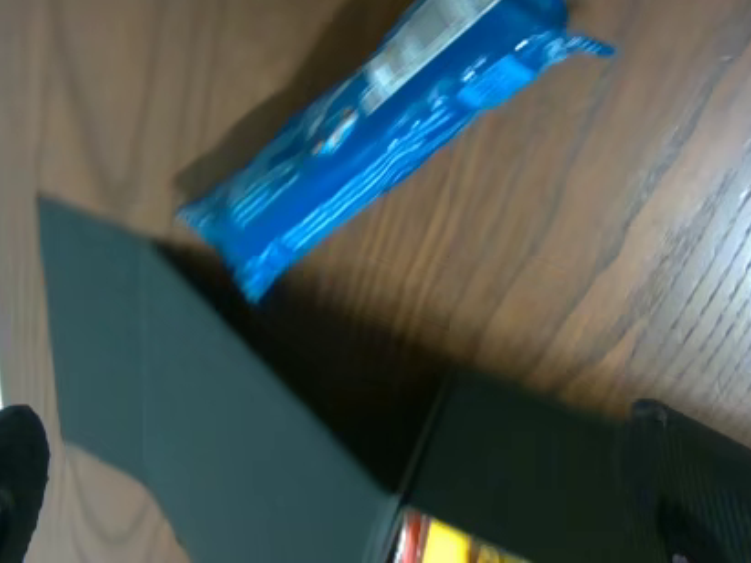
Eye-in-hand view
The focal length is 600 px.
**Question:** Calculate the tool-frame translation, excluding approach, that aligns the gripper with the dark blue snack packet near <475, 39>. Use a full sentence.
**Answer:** The in-plane displacement from the gripper axis to the dark blue snack packet near <475, 39> amounts to 4.1 cm right and 5.1 cm up.

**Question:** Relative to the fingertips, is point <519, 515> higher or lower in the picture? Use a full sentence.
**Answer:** Point <519, 515> is lower in the picture.

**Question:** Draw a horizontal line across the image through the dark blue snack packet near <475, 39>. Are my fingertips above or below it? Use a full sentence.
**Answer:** The fingertips appear below the dark blue snack packet near <475, 39> in the image.

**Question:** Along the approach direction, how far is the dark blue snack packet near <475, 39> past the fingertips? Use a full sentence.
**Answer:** Measured along the approach axis, the fingertips are short of the dark blue snack packet near <475, 39> by 10.2 cm.

